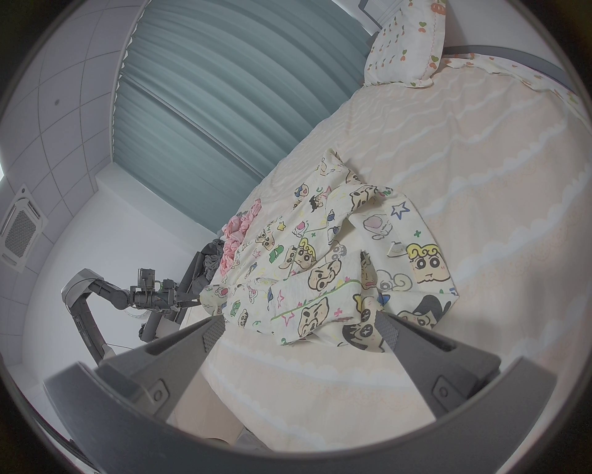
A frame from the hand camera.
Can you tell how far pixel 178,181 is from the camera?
roughly 1.85 m
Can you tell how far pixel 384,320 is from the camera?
roughly 0.08 m
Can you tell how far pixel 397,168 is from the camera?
roughly 0.21 m
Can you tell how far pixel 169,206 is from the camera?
roughly 2.22 m
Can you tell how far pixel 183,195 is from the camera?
roughly 2.04 m
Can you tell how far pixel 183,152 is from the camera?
roughly 1.51 m
